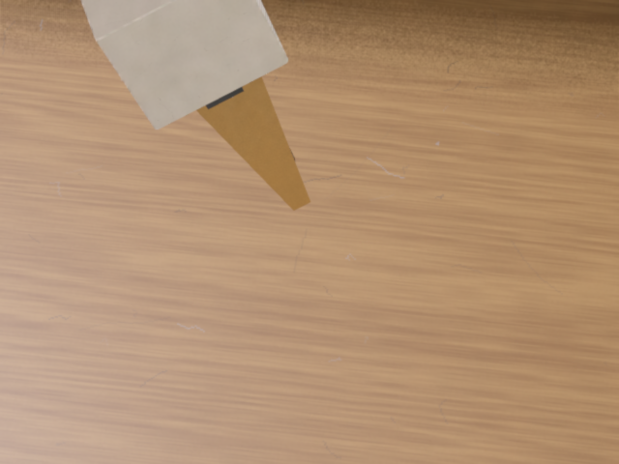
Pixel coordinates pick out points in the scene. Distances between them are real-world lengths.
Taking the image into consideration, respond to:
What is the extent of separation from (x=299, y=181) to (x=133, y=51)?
0.124 metres

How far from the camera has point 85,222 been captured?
865 mm

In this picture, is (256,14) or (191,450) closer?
(256,14)

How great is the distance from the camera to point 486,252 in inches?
33.75

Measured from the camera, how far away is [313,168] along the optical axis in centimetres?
88.7

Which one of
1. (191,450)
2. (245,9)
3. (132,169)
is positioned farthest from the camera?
(132,169)

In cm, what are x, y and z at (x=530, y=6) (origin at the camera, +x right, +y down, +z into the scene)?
(10.8, -11.0, 95.6)

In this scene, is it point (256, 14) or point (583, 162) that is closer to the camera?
point (256, 14)

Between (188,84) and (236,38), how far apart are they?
20mm

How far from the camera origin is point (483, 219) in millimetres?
869

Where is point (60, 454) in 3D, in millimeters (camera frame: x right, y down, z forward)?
(-100, 90, 787)

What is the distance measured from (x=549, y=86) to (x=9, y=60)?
0.840ft

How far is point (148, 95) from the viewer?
569 millimetres

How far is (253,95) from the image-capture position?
0.615m

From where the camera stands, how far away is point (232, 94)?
58.5 centimetres

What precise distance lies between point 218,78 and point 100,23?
0.134 feet

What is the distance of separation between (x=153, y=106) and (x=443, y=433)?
0.272 metres

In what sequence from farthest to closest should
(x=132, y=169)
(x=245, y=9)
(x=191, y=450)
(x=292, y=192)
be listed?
(x=132, y=169)
(x=191, y=450)
(x=292, y=192)
(x=245, y=9)

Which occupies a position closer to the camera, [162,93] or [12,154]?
[162,93]

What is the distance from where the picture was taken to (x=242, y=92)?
2.007 ft

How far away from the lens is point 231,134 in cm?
62.8

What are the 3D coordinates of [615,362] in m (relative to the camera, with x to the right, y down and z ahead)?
(0.128, 0.055, 0.820)

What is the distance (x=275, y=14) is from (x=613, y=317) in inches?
9.21
